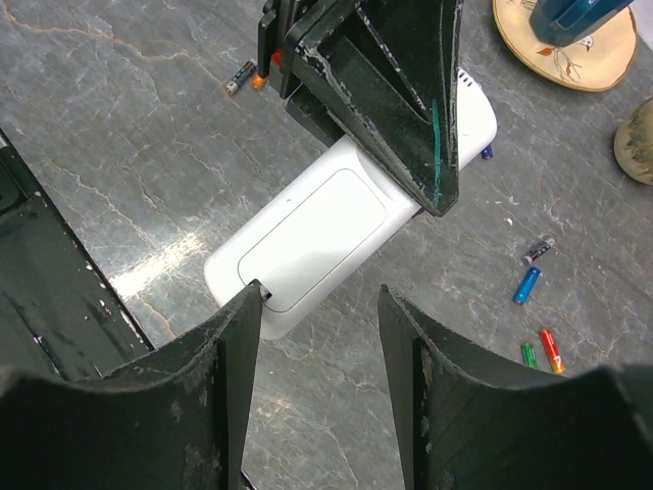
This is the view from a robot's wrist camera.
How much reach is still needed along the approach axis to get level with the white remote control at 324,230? 24 mm
